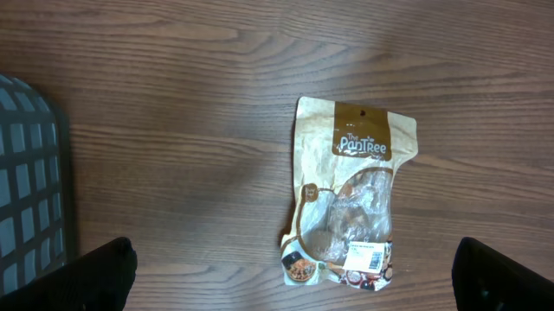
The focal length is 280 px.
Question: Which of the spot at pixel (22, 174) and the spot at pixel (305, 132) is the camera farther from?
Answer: Between the spot at pixel (22, 174) and the spot at pixel (305, 132), the more distant from the lens is the spot at pixel (305, 132).

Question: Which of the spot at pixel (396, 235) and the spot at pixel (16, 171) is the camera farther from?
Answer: Between the spot at pixel (396, 235) and the spot at pixel (16, 171), the more distant from the lens is the spot at pixel (396, 235).

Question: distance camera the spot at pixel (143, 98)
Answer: The camera depth at the spot at pixel (143, 98) is 12.3 inches.

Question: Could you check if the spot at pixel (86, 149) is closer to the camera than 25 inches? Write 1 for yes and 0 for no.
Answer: 1

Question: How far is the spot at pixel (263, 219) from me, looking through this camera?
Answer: Seen from the camera, the spot at pixel (263, 219) lies at a depth of 13.8 inches.

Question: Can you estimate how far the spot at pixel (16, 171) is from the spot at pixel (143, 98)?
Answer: The actual distance between the spot at pixel (143, 98) and the spot at pixel (16, 171) is close to 5.2 inches.

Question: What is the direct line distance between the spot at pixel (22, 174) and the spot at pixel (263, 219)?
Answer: Measured point to point, the spot at pixel (22, 174) and the spot at pixel (263, 219) are 9.2 inches apart.

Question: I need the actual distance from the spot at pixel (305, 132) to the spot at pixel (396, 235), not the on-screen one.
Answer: The distance of the spot at pixel (305, 132) from the spot at pixel (396, 235) is about 7.4 inches.

